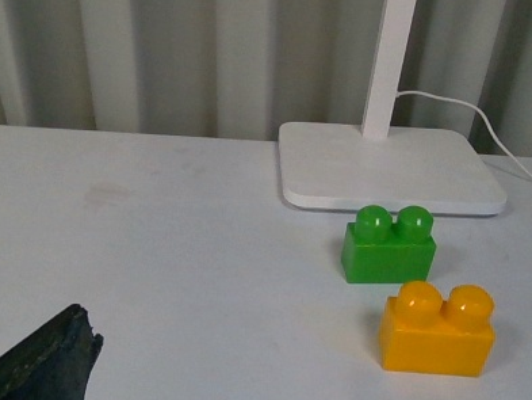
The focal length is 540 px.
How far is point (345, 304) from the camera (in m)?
0.40
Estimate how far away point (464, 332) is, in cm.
32.9
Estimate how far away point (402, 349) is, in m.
0.34
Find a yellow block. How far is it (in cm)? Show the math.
Position in the image: (429, 332)
Opposite edges: (381, 324), (493, 332)
Size in the image = sqrt((493 - 381)^2 + (332 - 324)^2) = 112 px
Physical size ≈ 6.8 cm
Depth = focal length * physical size / size in the image = 540 * 6.8 / 112 = 32.8 cm
